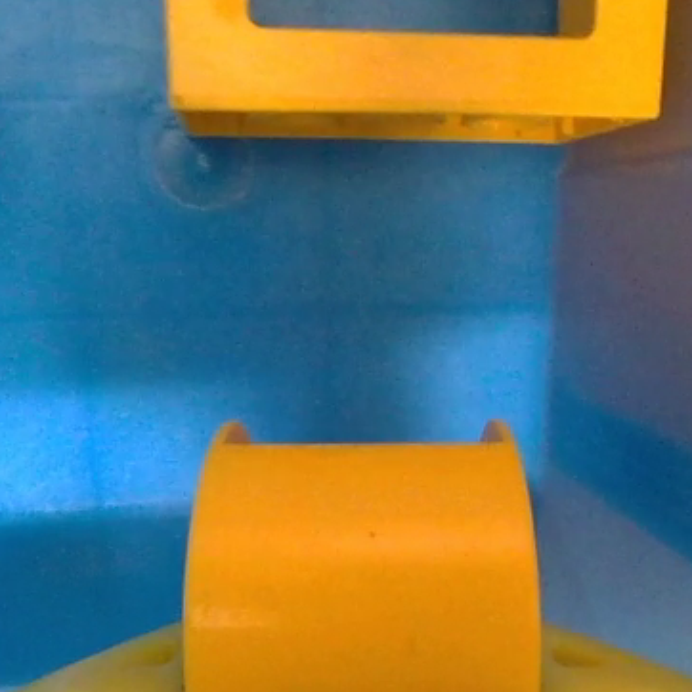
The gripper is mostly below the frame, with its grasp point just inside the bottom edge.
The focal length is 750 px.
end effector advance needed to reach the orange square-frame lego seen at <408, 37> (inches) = 1.3
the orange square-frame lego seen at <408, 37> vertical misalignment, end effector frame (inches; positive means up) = 2.8
